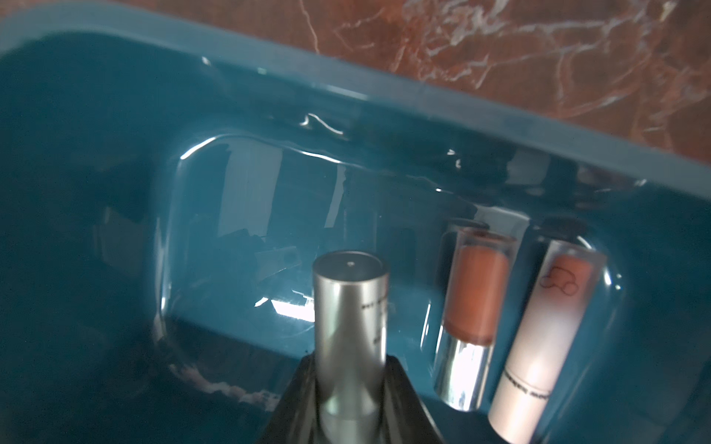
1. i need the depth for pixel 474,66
approximately 106 mm
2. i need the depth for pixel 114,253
approximately 108 mm
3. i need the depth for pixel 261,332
approximately 137 mm
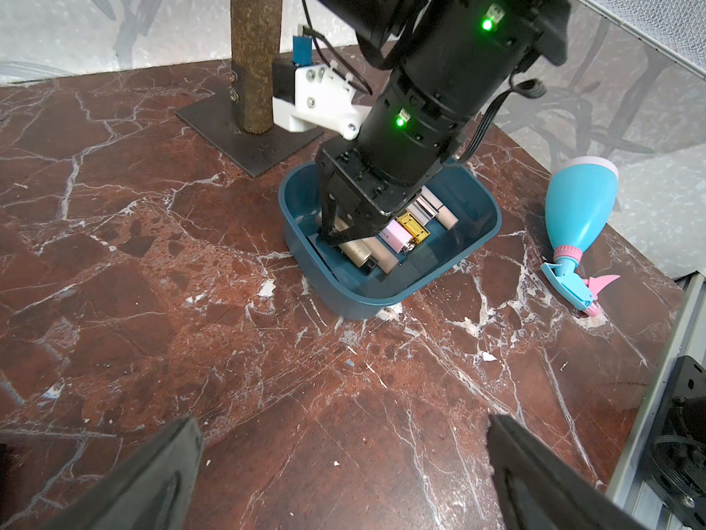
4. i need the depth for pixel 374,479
approximately 243 mm
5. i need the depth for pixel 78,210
approximately 281 mm
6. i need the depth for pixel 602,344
approximately 391 mm
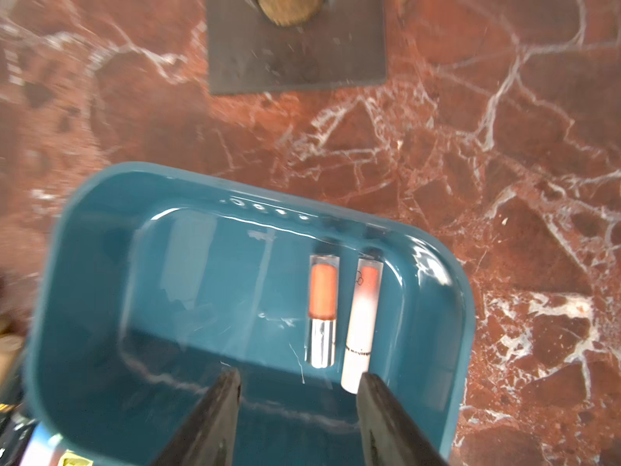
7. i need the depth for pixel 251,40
approximately 210 mm
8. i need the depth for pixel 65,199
approximately 207 mm
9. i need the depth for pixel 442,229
approximately 219 mm
